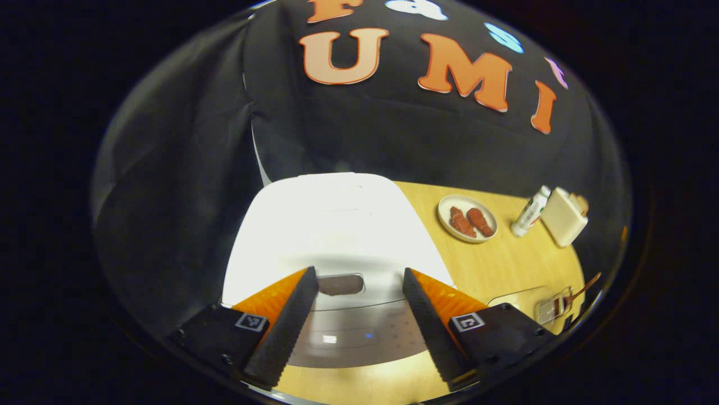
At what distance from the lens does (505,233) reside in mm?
410

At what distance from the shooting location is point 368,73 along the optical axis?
45.2 centimetres

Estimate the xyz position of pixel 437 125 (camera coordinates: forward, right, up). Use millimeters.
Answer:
(536, 274, 314)

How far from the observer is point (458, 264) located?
1.128 feet

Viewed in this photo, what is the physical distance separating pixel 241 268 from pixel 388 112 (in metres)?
0.635

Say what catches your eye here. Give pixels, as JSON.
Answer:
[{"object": "white rice cooker", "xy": [331, 225]}]

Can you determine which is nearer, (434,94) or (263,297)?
(263,297)

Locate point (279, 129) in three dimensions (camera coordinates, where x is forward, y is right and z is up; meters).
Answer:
(0.681, -0.360, 0.374)

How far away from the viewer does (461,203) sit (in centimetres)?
53.1

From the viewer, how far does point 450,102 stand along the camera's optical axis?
46.1 centimetres

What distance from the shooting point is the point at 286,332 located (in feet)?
0.234

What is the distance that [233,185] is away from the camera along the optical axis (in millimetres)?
617

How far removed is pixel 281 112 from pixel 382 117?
1.406ft

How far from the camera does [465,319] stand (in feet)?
0.210

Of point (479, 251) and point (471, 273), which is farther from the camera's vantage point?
point (479, 251)

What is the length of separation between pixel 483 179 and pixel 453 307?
2.472ft

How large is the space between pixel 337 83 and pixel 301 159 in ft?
1.435
